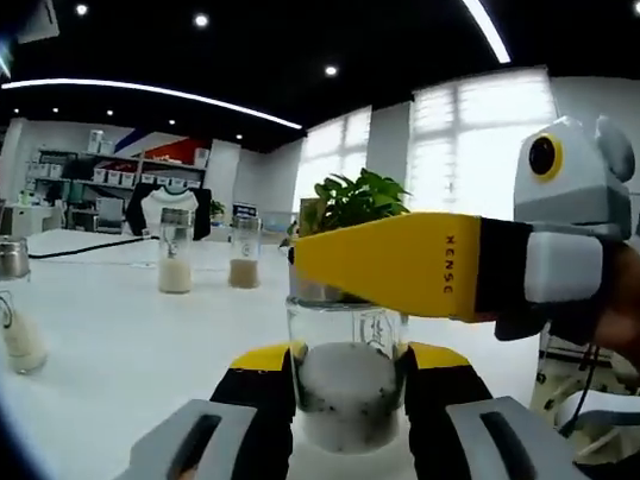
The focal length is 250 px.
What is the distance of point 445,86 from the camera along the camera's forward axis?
2.196m

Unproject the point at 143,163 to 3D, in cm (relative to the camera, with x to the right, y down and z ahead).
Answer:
(-353.8, -145.2, 385.6)

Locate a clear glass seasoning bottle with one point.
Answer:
[347, 386]

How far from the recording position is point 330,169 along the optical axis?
3768 mm

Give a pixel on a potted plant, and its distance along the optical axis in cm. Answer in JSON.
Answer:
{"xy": [344, 202], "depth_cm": 91.5}

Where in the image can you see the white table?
[118, 355]

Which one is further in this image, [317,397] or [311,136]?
[311,136]

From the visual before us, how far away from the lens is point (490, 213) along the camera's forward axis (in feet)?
6.112

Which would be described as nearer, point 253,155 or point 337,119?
point 337,119

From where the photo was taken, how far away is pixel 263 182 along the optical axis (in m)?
5.602

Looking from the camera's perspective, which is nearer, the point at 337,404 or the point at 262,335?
the point at 337,404

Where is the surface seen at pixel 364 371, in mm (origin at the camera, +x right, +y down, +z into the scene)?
(14, 43, 73)

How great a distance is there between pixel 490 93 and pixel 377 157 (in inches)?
63.20

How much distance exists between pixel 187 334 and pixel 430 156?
2742 mm

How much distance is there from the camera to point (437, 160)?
233.0 centimetres

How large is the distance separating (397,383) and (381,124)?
10.949 feet

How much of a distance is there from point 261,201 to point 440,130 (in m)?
4.248

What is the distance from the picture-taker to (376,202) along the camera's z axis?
33.27 inches

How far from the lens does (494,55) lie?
54.32 inches

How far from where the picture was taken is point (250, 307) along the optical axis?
1.082 ft
